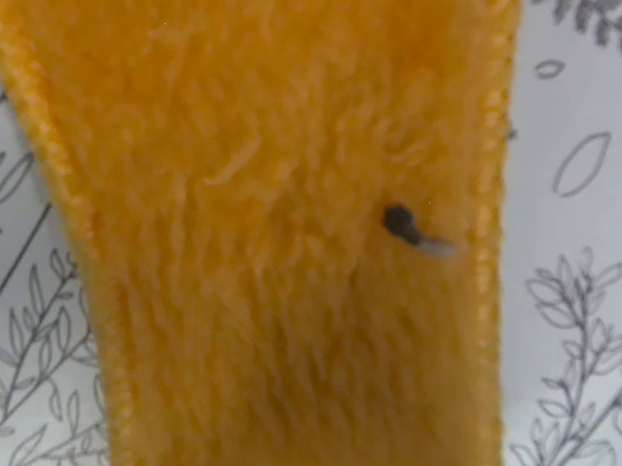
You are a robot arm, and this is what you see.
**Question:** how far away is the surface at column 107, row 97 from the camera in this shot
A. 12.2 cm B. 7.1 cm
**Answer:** B

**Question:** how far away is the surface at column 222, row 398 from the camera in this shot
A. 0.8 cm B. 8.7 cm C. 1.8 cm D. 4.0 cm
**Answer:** B

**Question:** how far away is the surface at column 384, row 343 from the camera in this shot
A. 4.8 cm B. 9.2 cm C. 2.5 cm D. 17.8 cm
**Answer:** B

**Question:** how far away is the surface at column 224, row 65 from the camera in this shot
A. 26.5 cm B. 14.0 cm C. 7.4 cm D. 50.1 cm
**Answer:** C

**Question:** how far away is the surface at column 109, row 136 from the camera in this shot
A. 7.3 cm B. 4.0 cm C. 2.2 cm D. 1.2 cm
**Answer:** A

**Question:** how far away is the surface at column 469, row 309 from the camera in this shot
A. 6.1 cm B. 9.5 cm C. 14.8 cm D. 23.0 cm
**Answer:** B

